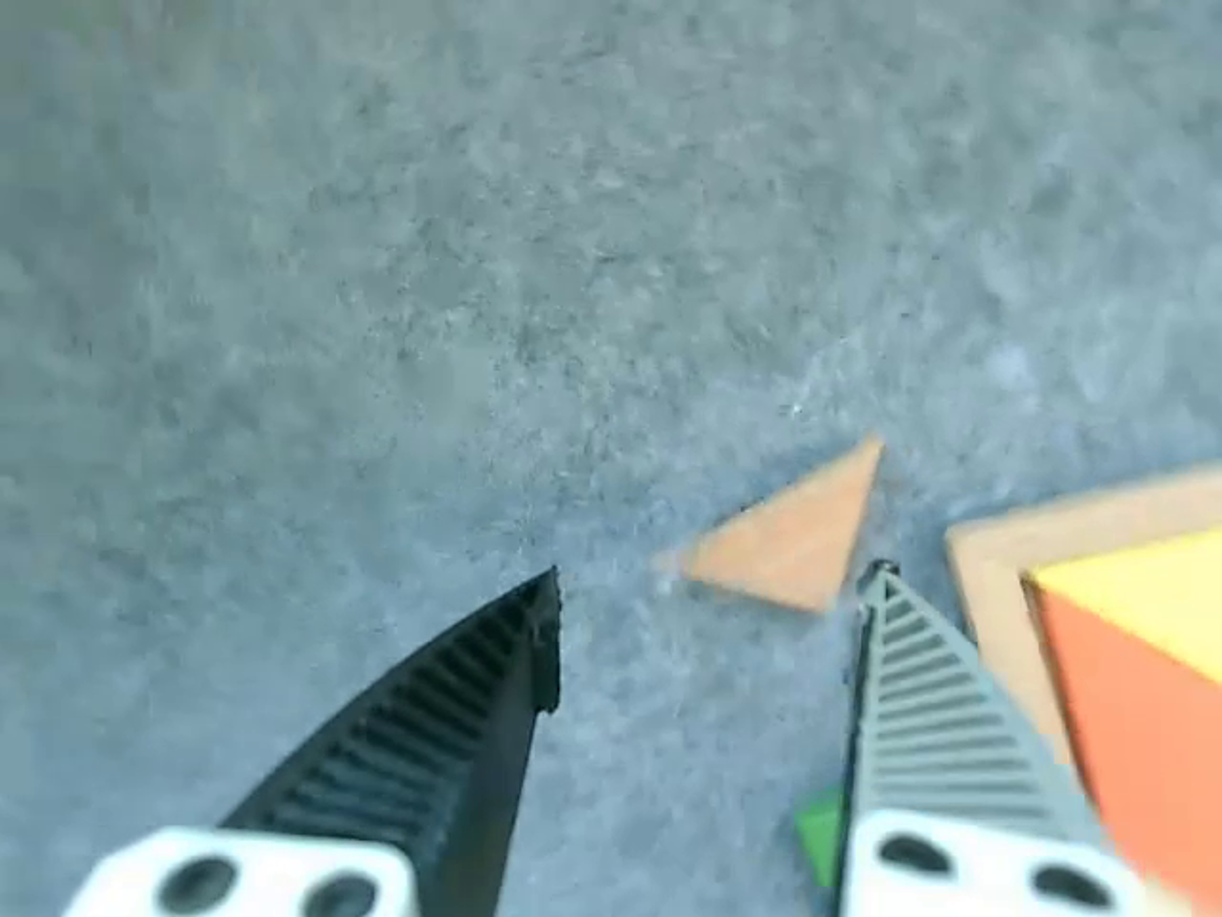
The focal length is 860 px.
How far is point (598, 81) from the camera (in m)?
0.167
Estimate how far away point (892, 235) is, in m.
0.159
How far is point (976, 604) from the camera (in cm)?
15.5
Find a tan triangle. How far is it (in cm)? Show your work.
Pixel: (787, 541)
Opposite edges: (768, 499), (831, 606)
Size in pixels = sqrt((831 - 768)^2 + (606 - 499)^2) = 124 px
Actual size: about 2.4 cm
Depth = focal length * actual size / size in pixels = 860 * 2.4 / 124 = 16.6 cm
